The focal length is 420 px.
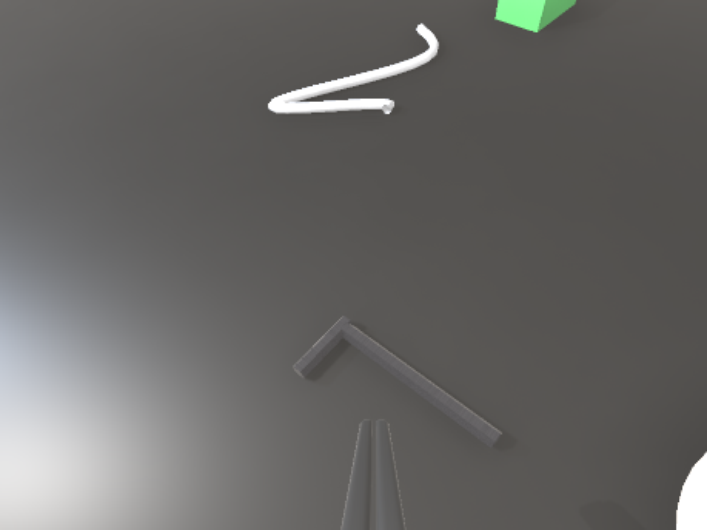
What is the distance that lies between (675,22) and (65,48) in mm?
512

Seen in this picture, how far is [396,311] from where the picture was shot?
0.198m

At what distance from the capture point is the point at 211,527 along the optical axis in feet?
0.490

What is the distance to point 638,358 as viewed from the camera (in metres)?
0.173

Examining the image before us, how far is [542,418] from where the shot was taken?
16.1 cm

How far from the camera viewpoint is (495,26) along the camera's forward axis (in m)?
0.360

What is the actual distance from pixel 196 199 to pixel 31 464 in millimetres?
152

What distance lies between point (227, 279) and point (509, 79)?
0.248 meters

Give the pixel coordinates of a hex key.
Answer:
[401, 373]

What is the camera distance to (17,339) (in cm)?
20.8

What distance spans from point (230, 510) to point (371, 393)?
0.069m

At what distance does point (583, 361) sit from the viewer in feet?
0.572

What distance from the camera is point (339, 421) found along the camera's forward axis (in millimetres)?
169

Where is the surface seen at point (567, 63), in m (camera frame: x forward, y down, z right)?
(0.318, -0.151, 0.163)

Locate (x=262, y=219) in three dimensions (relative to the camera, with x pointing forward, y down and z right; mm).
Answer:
(244, -25, -50)
